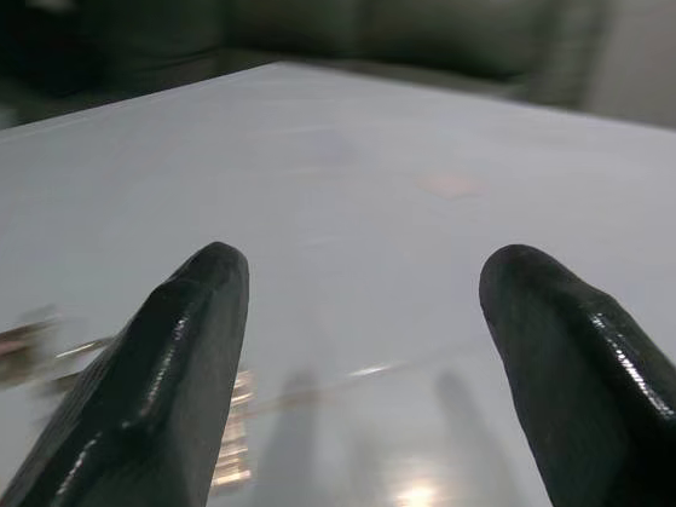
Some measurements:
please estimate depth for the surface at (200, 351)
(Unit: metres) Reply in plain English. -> The z-distance from the camera to the surface at (200, 351) is 0.068 m.
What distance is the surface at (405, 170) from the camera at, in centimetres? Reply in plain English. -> The camera sees the surface at (405, 170) at a depth of 44.0 cm.
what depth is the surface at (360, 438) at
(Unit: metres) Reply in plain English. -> Seen from the camera, the surface at (360, 438) lies at a depth of 0.183 m.
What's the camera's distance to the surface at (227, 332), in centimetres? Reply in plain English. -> Seen from the camera, the surface at (227, 332) lies at a depth of 8.3 cm.
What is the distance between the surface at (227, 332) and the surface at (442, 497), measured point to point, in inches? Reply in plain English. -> The straight-line distance between the surface at (227, 332) and the surface at (442, 497) is 4.7 in.
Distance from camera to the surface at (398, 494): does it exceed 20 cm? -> No
